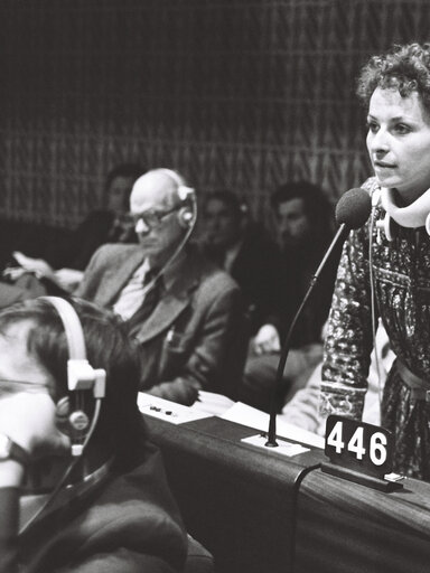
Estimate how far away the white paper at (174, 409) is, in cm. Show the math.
Edges: (138, 394), (210, 417)
Physical size ≈ 15.6 cm
Apparent size = √((210 - 138)² + (417 - 394)²) = 76 px
Focal length ≈ 2330 px
Depth = focal length × physical size / apparent size = 2330 × 15.6 / 76 = 478.3 cm
